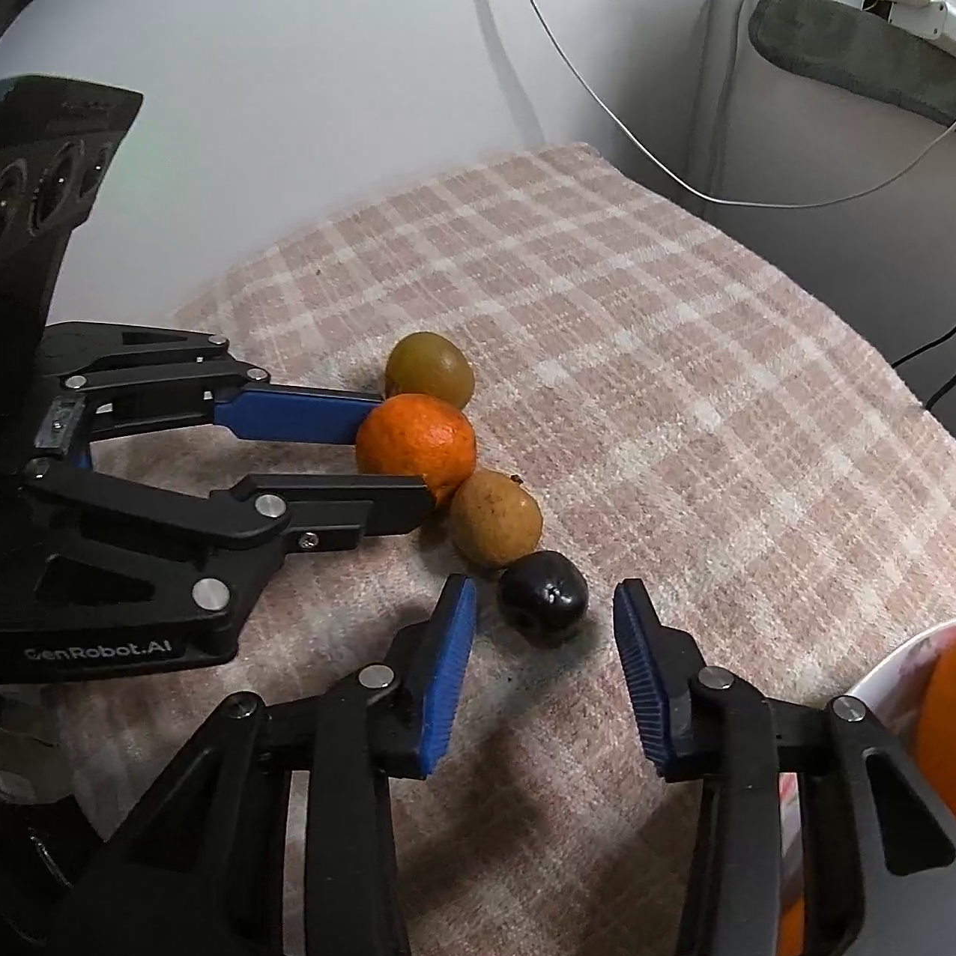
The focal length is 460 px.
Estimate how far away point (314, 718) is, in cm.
6.8
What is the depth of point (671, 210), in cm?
25.2
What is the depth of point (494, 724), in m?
0.115
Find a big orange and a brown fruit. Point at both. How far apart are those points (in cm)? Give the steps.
Big orange: at (413, 434), depth ≈ 12.8 cm
Brown fruit: at (497, 522), depth ≈ 12.7 cm
Difference in the image plane ≈ 3.4 cm
Depth difference = 12.8 − 12.7 = 0.1 cm
Total distance = √(difference in the image plane² + depth difference²) = √(3.4² + 0.1²) = 3.4 cm
